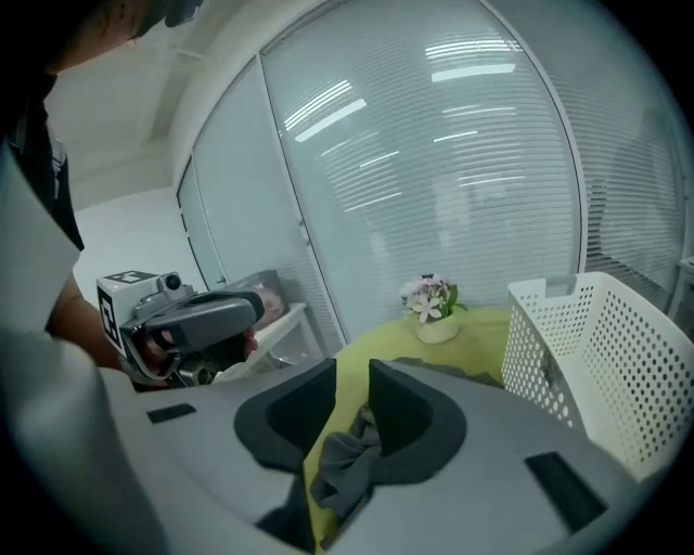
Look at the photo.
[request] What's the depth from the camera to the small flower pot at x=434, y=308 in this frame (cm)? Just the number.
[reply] 37.6
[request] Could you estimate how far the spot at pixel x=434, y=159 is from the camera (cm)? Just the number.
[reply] 42.9
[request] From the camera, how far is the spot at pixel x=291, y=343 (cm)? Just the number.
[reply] 110.3
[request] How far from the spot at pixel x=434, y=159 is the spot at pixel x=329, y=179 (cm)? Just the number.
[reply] 39.8
